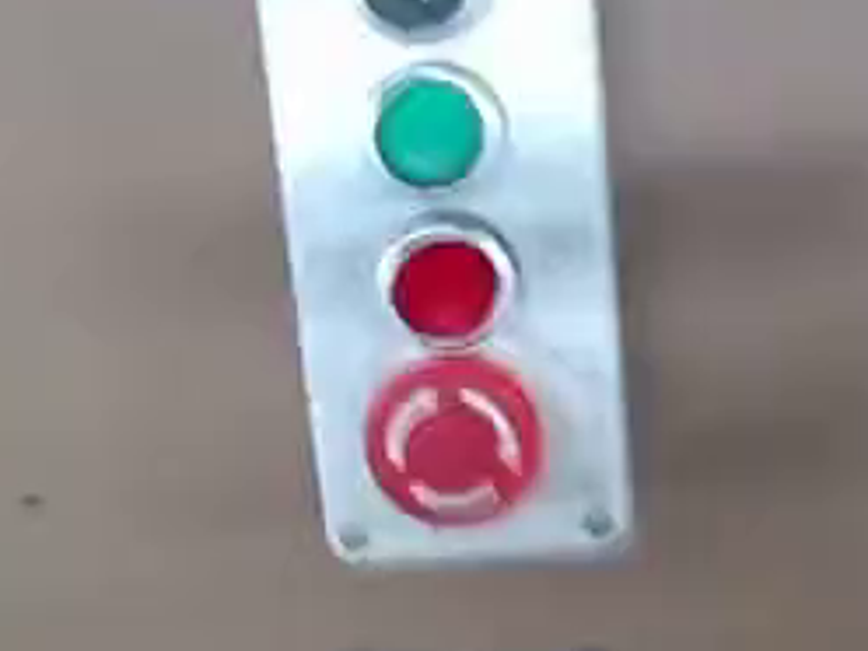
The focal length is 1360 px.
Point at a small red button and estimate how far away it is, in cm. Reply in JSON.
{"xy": [449, 292], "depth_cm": 29.0}
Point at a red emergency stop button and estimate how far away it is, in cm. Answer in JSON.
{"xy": [456, 442], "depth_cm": 29.0}
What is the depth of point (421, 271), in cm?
28.9
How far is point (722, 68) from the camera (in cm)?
35.4
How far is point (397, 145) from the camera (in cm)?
28.3
